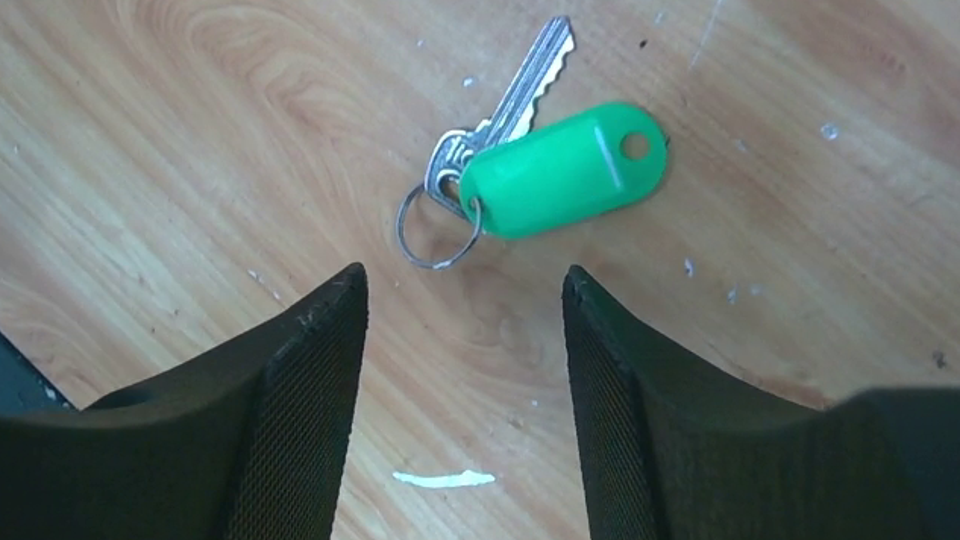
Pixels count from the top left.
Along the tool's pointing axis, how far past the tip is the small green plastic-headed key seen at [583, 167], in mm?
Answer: 14 mm
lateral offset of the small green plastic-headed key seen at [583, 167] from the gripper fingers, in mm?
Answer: Right 26 mm
